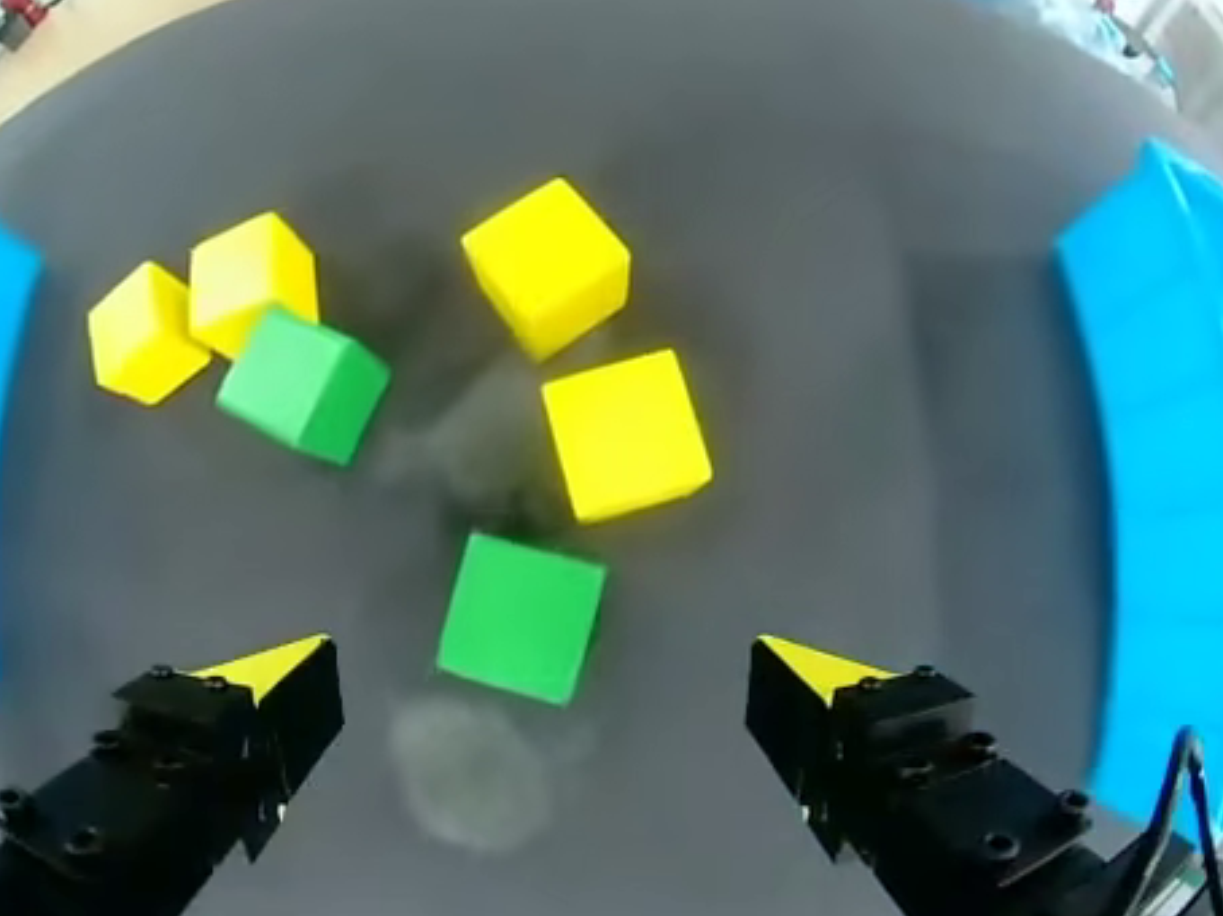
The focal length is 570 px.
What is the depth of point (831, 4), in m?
0.172
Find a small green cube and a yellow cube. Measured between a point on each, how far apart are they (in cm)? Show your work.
Small green cube: at (521, 620), depth ≈ 10.9 cm
Yellow cube: at (550, 265), depth ≈ 12.2 cm
Offset across the image ≈ 7.5 cm
Depth offset = 12.2 - 10.9 = 1.3 cm
Total distance = sqrt(offset across the image^2 + depth offset^2) = sqrt(7.5^2 + 1.3^2) = 7.6 cm
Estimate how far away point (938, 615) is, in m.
0.128
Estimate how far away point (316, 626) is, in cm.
13.8
